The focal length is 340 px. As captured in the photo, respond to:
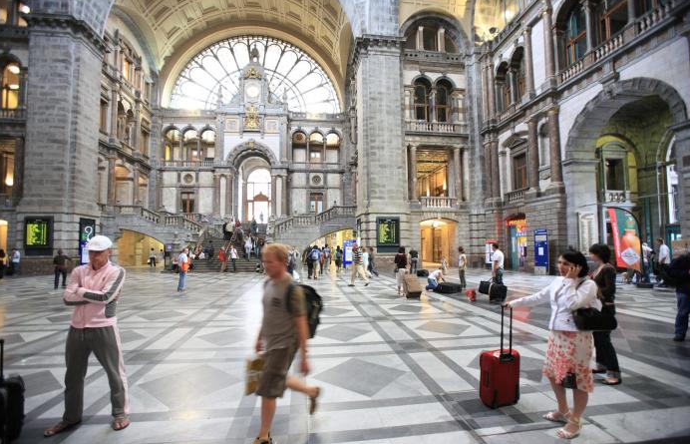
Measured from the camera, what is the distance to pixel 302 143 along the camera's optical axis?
35418 millimetres

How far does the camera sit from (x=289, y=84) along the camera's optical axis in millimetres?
36365

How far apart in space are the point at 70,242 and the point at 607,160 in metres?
30.5

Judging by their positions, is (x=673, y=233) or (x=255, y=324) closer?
(x=255, y=324)

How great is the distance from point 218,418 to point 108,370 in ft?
3.62

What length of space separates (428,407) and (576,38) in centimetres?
2021

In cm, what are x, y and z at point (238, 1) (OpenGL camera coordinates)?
(-1022, 2121, -3234)

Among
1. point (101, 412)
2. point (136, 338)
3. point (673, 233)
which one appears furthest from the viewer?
point (673, 233)

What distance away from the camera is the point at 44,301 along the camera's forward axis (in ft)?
32.0

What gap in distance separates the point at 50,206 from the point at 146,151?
14.6m

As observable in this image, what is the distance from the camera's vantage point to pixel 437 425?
123 inches

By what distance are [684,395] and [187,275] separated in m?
18.9

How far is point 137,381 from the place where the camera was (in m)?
4.11

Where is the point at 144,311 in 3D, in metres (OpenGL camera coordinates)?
(-4.97, -2.22, -8.31)

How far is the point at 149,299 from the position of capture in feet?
33.2

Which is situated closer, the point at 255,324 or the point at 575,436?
the point at 575,436

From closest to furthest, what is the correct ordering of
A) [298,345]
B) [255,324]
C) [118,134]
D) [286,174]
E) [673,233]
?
[298,345] → [255,324] → [673,233] → [118,134] → [286,174]

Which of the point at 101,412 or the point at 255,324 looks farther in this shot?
the point at 255,324

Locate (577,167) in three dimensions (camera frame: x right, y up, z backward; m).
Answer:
(11.18, 2.63, -16.13)

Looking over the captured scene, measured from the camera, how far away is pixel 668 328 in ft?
20.5

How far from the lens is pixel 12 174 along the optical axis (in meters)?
21.3

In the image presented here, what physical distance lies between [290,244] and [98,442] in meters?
19.0

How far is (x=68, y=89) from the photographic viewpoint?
19.1 meters
